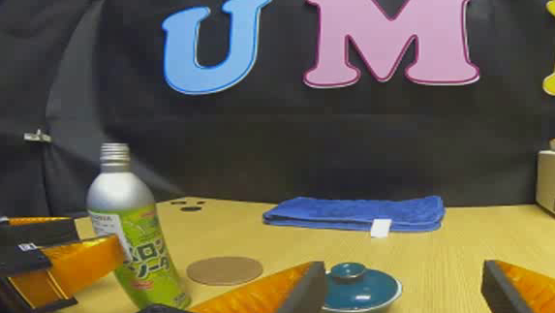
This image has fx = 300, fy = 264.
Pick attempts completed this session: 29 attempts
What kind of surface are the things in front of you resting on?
A light wooden tabletop
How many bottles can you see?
One bottle
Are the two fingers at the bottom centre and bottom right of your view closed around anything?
No, those two fingers are spread apart and not closed around anything.
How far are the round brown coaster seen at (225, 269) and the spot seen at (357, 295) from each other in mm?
approximately 218 mm
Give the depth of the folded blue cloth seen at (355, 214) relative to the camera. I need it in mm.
approximately 550 mm
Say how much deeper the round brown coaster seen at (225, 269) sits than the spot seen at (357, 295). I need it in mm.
approximately 166 mm
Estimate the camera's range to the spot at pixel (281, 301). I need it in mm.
approximately 106 mm
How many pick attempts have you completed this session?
I have completed 29 pick attempts this session.
